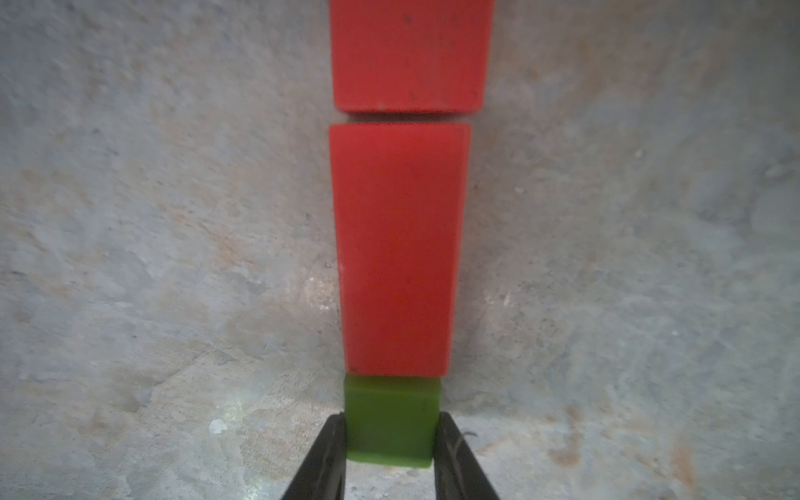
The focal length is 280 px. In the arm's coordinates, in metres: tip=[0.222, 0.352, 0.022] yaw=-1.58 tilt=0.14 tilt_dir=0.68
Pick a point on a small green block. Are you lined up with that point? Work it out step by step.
Small green block: pixel (390, 405)
Spot straight below the gripper: (390, 422)
Offset right in the image ≈ 0.001 m
Offset up in the image ≈ 0.013 m
Image right, in the arm's axes = (cos(yaw), sin(yaw)) = (cos(-1.58), sin(-1.58)) = (-0.009, -1.000)
Image up, in the arm's axes = (-sin(yaw), cos(yaw)) = (1.000, -0.009)
Move = offset right · image right + offset up · image up = 0.001 · (-0.009, -1.000) + 0.013 · (1.000, -0.009) = (0.013, -0.001) m
Goal = tip + move = (0.222, 0.352) + (0.013, -0.001) = (0.235, 0.351) m
Distance to move = √(0.013² + (-0.001)²) = 0.013 m
Lined up (within 0.02 m)? 0.013 < 0.02, so yes
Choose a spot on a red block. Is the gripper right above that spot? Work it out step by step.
Red block: pixel (401, 280)
Spot straight below the gripper: (390, 422)
Offset right in the image ≈ 0.004 m
Offset up in the image ≈ 0.053 m
Image right, in the arm's axes = (cos(yaw), sin(yaw)) = (cos(-1.58), sin(-1.58)) = (-0.009, -1.000)
Image up, in the arm's axes = (-sin(yaw), cos(yaw)) = (1.000, -0.009)
Move = offset right · image right + offset up · image up = 0.004 · (-0.009, -1.000) + 0.053 · (1.000, -0.009) = (0.053, -0.004) m
Goal = tip + move = (0.222, 0.352) + (0.053, -0.004) = (0.275, 0.348) m
Distance to move = √(0.053² + (-0.004)²) = 0.053 m
Lined up (within 0.02 m)? 0.053 ≥ 0.02, so no
